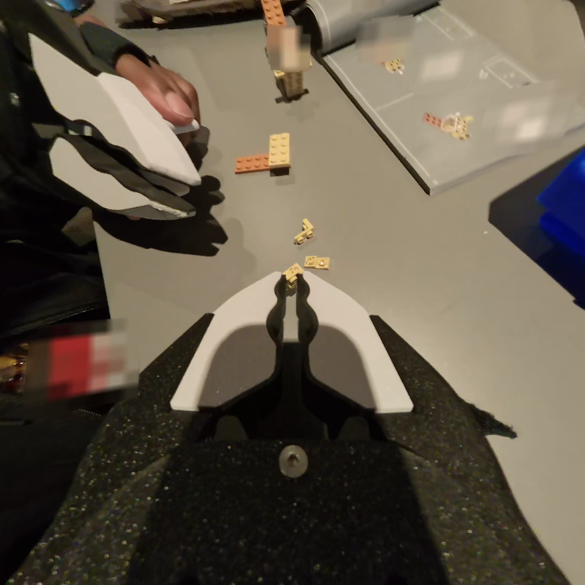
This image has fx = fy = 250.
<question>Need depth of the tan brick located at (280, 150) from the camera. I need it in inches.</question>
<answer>Roughly 7.6 in.</answer>
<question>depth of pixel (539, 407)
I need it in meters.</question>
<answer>Roughly 0.126 m.</answer>
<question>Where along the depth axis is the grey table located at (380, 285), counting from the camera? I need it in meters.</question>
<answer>Roughly 0.160 m.</answer>
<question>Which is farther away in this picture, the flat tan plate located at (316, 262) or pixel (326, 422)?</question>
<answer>The flat tan plate located at (316, 262).</answer>
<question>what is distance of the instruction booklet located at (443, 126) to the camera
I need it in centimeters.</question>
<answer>Roughly 19.0 cm.</answer>
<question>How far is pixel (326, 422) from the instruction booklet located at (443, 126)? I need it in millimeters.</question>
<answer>Roughly 230 mm.</answer>
